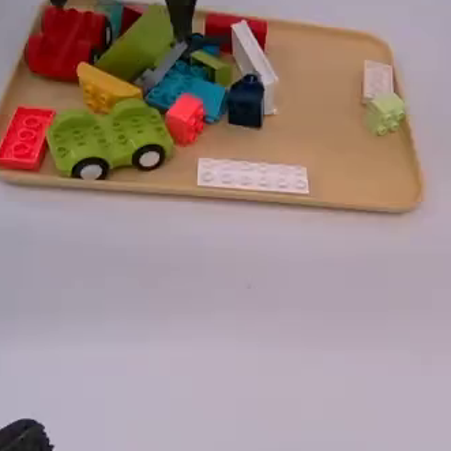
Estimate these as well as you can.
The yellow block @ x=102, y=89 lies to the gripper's left.
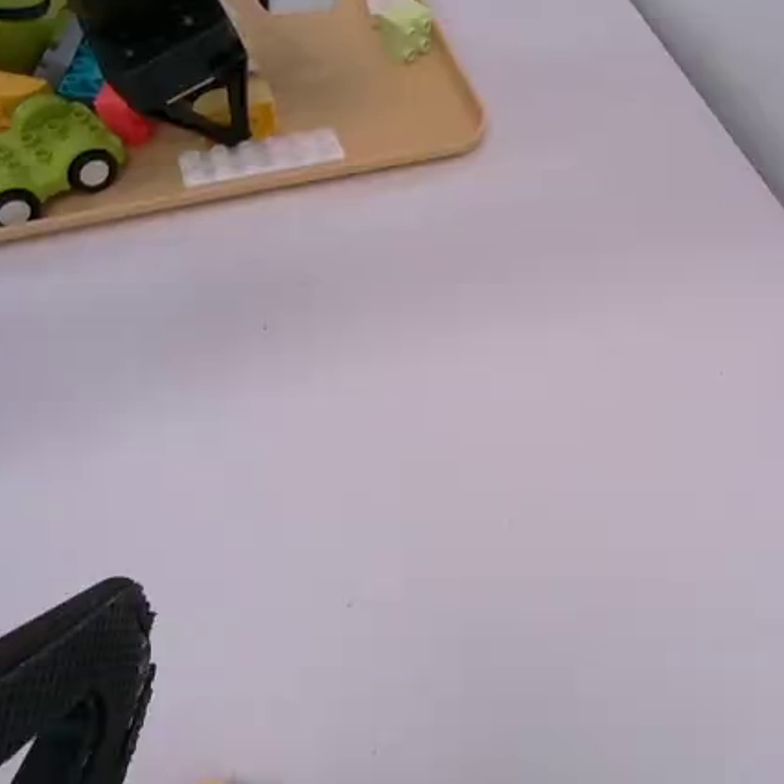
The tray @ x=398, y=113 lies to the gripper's left.
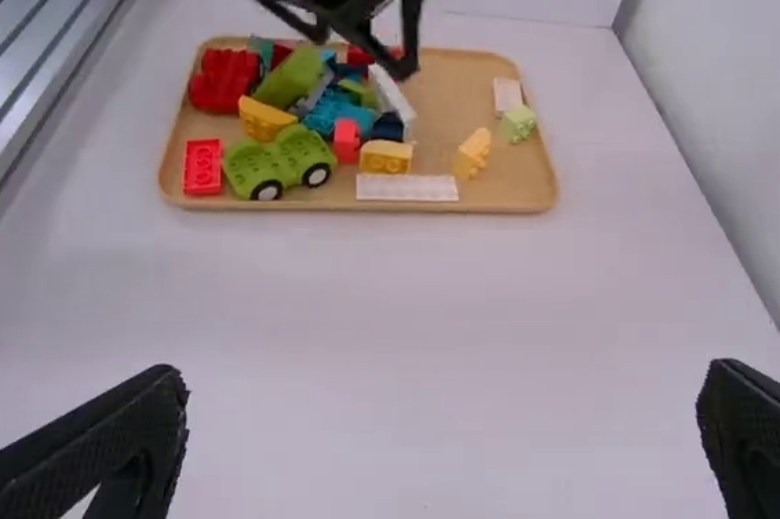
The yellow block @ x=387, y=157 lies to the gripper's left.
